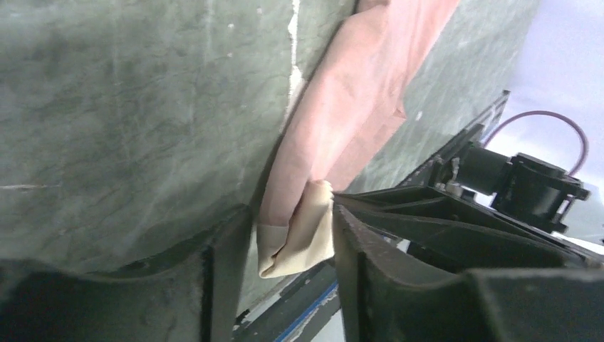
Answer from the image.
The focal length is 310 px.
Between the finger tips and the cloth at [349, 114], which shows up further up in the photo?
the cloth at [349, 114]

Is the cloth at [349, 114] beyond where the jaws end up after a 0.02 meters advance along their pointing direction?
yep

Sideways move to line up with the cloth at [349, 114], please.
right 3.2 centimeters

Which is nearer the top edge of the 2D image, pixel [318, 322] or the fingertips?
the fingertips

